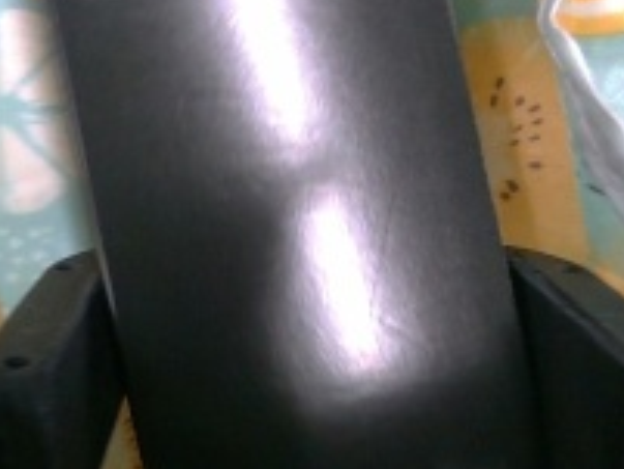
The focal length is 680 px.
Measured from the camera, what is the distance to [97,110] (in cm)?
8.5

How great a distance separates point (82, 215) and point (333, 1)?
0.07m

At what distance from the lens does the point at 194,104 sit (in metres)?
0.09

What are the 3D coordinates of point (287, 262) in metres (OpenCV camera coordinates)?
(-0.003, 0.004, 0.087)

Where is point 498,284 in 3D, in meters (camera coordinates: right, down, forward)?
(0.025, 0.007, 0.092)

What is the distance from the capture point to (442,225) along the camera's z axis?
3.59 inches

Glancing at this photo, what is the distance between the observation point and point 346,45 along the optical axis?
3.53 inches

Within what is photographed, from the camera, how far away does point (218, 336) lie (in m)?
0.09

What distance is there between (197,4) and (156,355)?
0.04 meters

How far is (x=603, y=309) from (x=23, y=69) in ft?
0.36

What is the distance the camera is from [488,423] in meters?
0.09

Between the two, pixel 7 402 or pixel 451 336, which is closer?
pixel 7 402

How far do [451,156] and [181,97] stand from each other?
0.04 m

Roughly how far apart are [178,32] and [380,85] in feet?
0.09

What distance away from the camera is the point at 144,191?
86mm

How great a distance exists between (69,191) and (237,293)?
59mm

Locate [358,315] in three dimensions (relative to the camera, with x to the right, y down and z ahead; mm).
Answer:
(6, 11, 89)

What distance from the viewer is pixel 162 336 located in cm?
8.5

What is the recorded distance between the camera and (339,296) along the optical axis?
0.289 feet

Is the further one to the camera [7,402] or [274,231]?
[274,231]

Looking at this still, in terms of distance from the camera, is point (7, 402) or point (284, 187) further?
point (284, 187)
